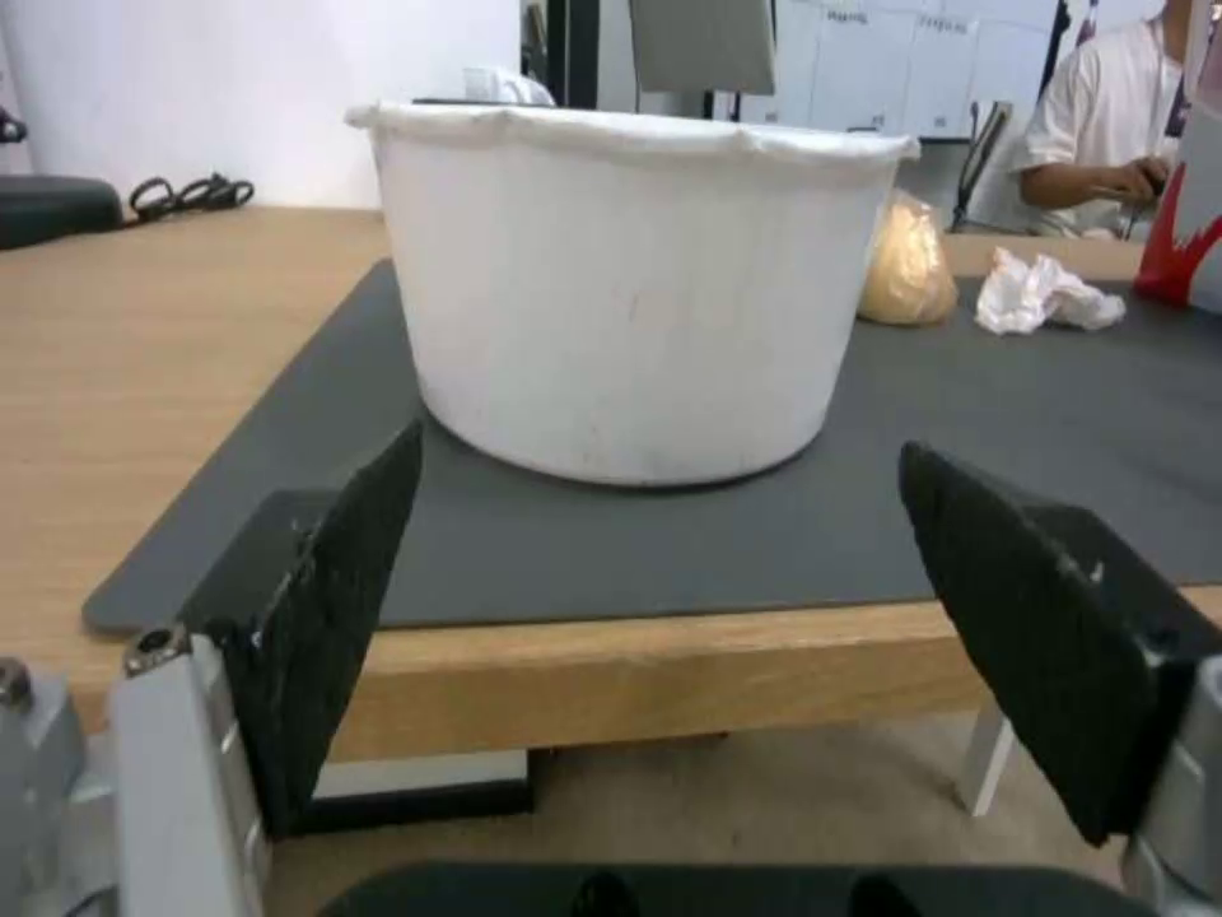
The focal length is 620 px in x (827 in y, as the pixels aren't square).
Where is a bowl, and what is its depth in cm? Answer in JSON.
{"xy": [630, 280], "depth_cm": 19.4}
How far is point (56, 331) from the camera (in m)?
0.343
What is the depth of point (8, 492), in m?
0.214
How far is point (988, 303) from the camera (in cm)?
45.6
